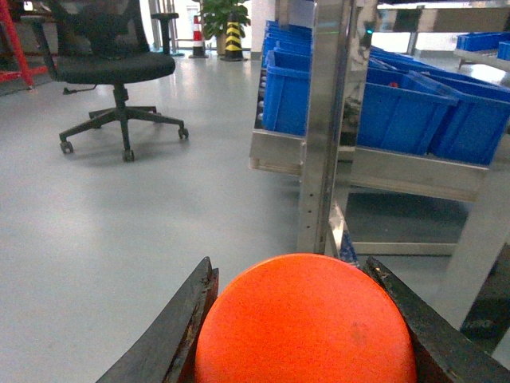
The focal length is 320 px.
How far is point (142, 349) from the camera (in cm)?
6.5
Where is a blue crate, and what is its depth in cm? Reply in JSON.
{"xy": [401, 119], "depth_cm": 81.8}
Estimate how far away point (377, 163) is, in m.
0.83
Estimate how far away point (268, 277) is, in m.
0.07
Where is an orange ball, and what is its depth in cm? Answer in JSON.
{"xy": [304, 318], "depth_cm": 6.6}
